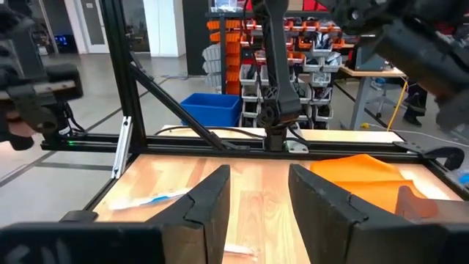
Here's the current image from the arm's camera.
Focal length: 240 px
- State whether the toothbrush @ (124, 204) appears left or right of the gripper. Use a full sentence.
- The lateral correction needed for the toothbrush @ (124, 204) is to the left.
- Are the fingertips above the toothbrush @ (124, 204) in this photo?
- Yes.
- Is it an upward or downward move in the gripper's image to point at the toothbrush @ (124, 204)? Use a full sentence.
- Seen from the hand camera, aiming at the toothbrush @ (124, 204) calls for a shift down.
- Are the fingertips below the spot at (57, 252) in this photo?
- No.
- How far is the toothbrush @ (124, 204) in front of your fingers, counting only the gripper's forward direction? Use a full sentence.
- Counting only the direction the gripper points, the toothbrush @ (124, 204) is ahead of the jaw tips by 28.5 cm.
